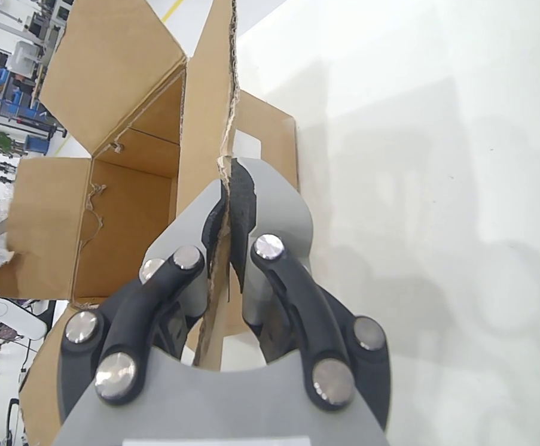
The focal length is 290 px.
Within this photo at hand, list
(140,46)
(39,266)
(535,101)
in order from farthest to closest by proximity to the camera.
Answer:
(39,266), (140,46), (535,101)

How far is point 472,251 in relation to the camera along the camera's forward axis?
22.5 centimetres

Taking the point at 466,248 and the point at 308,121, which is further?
the point at 308,121

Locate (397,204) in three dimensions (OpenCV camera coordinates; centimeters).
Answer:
(10.9, -1.6, 26.4)

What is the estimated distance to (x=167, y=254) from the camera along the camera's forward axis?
8.8cm

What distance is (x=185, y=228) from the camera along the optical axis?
98 mm

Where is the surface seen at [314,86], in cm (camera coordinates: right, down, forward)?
(5.3, -16.4, 33.6)

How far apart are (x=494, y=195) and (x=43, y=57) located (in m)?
6.205

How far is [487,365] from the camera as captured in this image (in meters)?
0.214

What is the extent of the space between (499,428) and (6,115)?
7255 millimetres

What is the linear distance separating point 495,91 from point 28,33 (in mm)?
6623

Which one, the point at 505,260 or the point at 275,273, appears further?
the point at 505,260

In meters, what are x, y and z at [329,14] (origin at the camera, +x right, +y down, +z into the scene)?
(0.074, -0.256, 0.329)

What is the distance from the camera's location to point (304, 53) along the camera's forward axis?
351mm

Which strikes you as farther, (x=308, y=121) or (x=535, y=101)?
(x=308, y=121)

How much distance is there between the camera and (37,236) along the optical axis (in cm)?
39.2

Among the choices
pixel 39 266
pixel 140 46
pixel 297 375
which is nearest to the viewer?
pixel 297 375

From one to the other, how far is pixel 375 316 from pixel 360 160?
144mm

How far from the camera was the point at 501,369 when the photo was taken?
0.686ft

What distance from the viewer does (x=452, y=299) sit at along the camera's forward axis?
0.761 ft

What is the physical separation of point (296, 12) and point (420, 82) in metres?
0.224

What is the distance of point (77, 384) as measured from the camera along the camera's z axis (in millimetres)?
61

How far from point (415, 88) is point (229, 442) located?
29.4 centimetres
